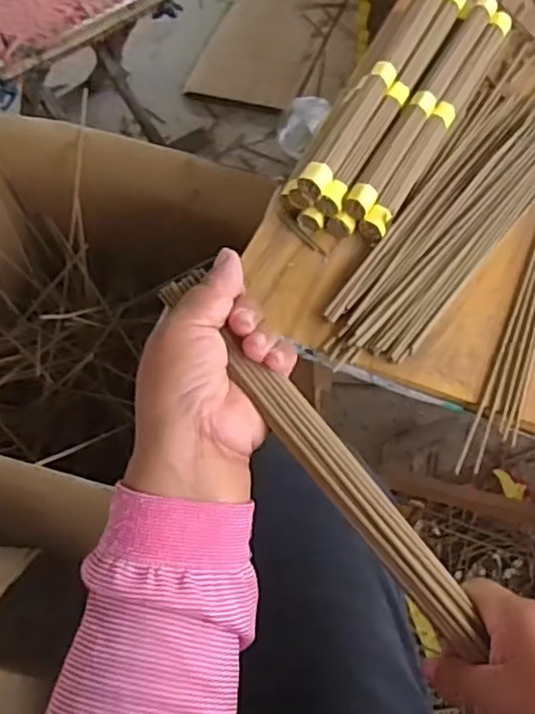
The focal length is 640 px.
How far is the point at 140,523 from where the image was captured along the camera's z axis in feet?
0.997

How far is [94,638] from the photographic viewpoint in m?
0.300

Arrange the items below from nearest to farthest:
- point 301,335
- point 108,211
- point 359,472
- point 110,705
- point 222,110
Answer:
point 110,705 → point 359,472 → point 301,335 → point 108,211 → point 222,110

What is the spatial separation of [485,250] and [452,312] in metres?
0.072

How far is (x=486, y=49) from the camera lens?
65.1 centimetres

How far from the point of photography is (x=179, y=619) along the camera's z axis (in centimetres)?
29.5

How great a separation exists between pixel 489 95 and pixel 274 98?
75.4cm

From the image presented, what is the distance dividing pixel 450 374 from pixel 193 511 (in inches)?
10.15

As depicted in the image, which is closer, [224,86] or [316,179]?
[316,179]

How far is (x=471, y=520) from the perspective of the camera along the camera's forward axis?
0.823 m

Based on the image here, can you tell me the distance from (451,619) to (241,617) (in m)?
0.104

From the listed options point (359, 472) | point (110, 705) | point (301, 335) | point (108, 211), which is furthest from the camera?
point (108, 211)

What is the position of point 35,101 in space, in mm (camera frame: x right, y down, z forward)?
(-377, -421, 1186)

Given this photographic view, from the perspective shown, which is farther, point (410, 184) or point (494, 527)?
point (494, 527)

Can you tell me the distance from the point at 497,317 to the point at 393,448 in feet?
1.394

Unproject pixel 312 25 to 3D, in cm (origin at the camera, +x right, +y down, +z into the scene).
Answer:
(10.6, -69.5, 141.4)

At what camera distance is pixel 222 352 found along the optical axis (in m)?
0.332

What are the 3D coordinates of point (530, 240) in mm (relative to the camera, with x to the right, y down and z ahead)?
(230, -100, 539)

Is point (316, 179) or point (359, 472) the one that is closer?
point (359, 472)

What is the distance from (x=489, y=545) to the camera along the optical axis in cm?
80.7

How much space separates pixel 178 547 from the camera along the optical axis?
30.3 cm

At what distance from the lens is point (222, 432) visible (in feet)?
1.053

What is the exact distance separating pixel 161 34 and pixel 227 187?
89.2cm
